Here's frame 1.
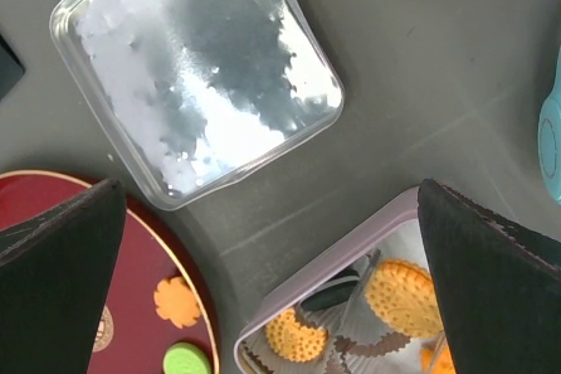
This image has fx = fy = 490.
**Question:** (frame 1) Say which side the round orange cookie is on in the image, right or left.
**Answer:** left

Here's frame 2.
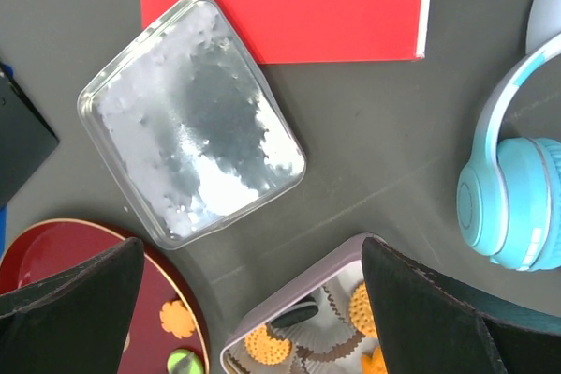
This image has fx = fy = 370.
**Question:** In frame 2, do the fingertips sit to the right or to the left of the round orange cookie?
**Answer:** right

